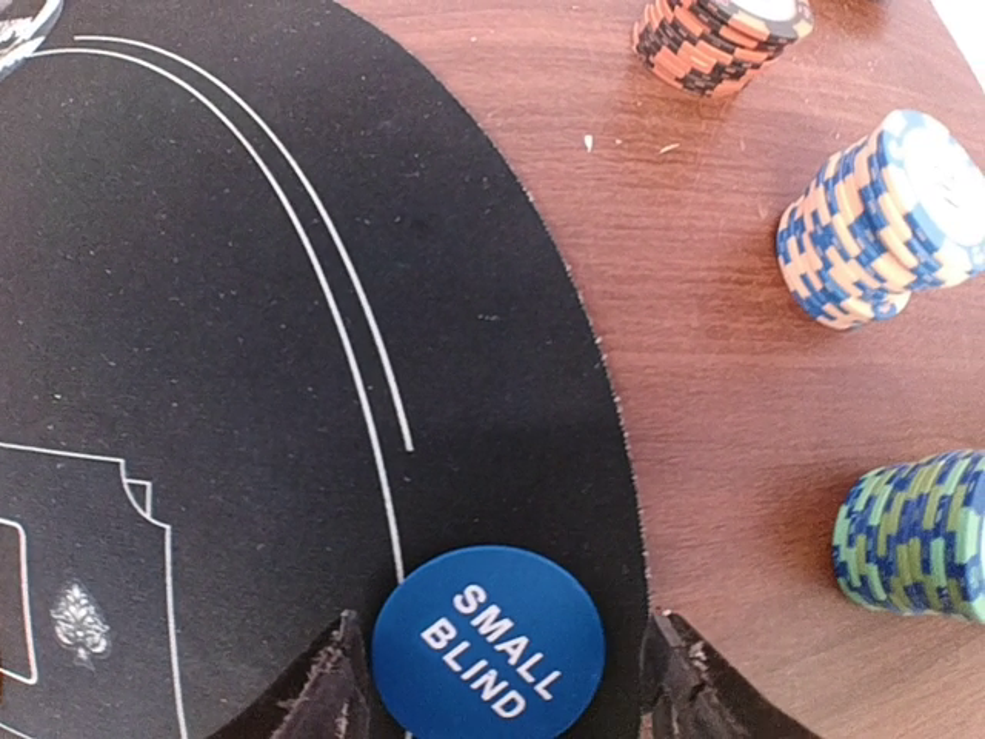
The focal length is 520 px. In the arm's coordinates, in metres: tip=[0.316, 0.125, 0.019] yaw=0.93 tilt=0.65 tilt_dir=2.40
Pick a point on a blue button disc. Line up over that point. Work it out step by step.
Blue button disc: at (487, 639)
Where the gripper would land: (507, 641)
Gap right in the picture ≈ -0.004 m
Gap up in the picture ≈ 0.001 m
Picture right, in the arm's axes = (cos(yaw), sin(yaw)) = (cos(0.93), sin(0.93)) = (0.598, 0.802)
Picture up, in the arm's axes = (-sin(yaw), cos(yaw)) = (-0.802, 0.598)
Move = gap right × picture right + gap up × picture up = -0.004 × (0.598, 0.802) + 0.001 × (-0.802, 0.598) = (-0.003, -0.003) m
Goal = tip + move = (0.316, 0.125) + (-0.003, -0.003) = (0.313, 0.122) m
Length of the move = √((-0.003)² + (-0.003)²) = 0.004 m
Lined up before moving (within 0.02 m)? 0.004 < 0.02, so yes
